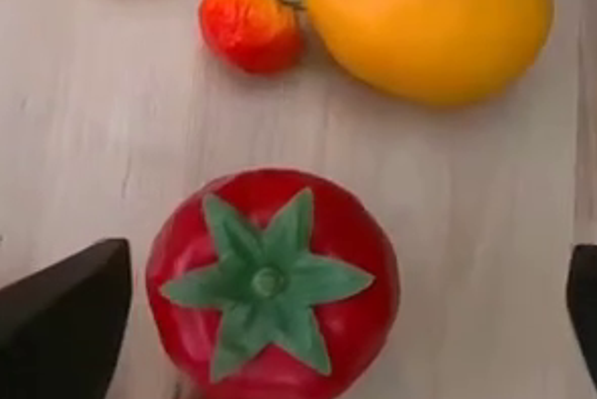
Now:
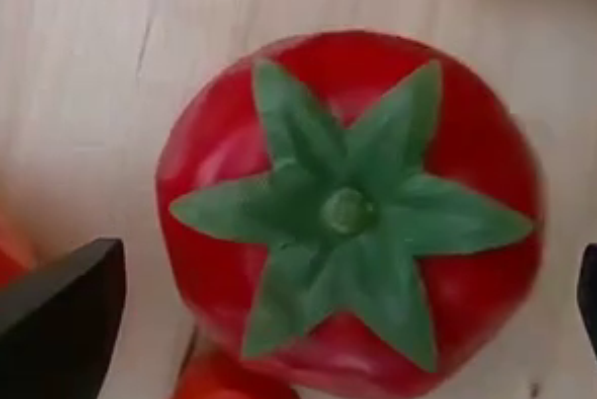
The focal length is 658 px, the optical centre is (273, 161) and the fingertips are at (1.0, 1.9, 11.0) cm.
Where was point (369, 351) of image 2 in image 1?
[291, 370]
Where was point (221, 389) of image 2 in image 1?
out of view
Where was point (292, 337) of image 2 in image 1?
[241, 366]
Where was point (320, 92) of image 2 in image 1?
[244, 210]
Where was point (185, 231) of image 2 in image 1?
[168, 304]
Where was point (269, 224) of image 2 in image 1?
[220, 295]
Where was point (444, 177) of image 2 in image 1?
[321, 255]
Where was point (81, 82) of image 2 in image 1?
[81, 217]
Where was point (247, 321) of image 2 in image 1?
[212, 359]
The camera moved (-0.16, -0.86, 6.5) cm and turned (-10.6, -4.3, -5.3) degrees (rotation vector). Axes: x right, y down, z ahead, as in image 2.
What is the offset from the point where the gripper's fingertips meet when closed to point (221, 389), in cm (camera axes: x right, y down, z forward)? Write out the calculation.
Match in image 1: out of view, so can't triangulate
Depth ~ 13.7 cm
Right of the camera = (x - centre x) * depth / focal length = (221 - 273) * 13.7 / 658 = -1.1 cm
Down from the camera = (y - centre y) * depth / focal length = (389 - 161) * 13.7 / 658 = 4.7 cm
From the fingertips = (right, down, depth) - fingertips = (-1.1, 4.7, 13.7) - (1.0, 1.9, 11.0) = (-2.1, 2.8, 2.7) cm
Between the fingers? no
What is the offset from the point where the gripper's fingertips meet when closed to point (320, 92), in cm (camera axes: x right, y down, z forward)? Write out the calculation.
Match in image 1: (244, 210)
Lens distortion: small
Without the rotation = (244, 210) rotated by (10.6, 4.3, 5.3) degrees = (295, 87)
Parallax in x = 295 - 320 = -25 px
Pixels from centre = 295 - 273 = 22 px
Depth = (focal length * move right - pixels from centre * move ahead) / parallax = (658 * (-0.16) - 22 * 6.5) / (-25) = (-105.28 - 143) / (-25) = -248.28 / (-25) = 9.9 cm
Right of the camera = (x - centre x) * depth / focal length = (320 - 273) * 9.9 / 658 = 0.7 cm
Down from the camera = (y - centre y) * depth / focal length = (92 - 161) * 9.9 / 658 = -1.0 cm
From the fingertips = (right, down, depth) - fingertips = (0.7, -1.0, 9.9) - (1.0, 1.9, 11.0) = (-0.3, -2.9, -1.1) cm
Between the fingers? no
